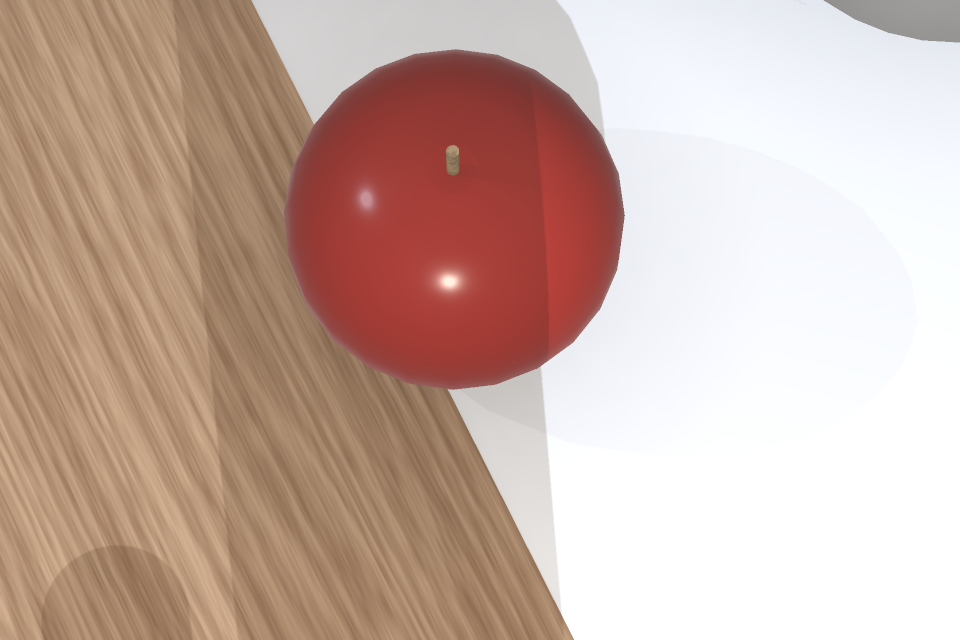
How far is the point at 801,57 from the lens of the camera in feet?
2.054

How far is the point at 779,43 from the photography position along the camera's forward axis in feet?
2.057

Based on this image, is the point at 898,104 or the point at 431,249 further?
the point at 898,104

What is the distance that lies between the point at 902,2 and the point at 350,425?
14.7 centimetres

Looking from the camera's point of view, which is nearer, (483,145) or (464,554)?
(483,145)

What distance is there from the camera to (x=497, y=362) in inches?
22.27

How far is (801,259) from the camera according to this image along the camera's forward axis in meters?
0.613

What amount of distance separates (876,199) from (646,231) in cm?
5.0

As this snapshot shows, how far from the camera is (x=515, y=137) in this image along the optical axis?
0.556m

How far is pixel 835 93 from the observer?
2.046 ft

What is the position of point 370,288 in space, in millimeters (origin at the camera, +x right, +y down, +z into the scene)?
(-21, -6, 556)

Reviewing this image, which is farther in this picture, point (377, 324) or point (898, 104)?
point (898, 104)

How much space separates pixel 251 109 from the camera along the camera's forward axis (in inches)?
24.50

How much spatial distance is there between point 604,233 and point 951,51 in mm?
107

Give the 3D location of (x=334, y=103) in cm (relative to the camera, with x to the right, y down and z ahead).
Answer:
(-2.9, -4.3, 57.5)

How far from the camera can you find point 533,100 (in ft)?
1.847

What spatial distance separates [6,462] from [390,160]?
11.1 centimetres

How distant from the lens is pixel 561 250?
557 mm

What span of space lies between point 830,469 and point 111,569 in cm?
15.0

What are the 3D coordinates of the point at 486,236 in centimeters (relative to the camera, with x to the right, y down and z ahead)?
(0.1, -1.6, 55.0)

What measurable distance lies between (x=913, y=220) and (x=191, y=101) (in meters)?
0.157
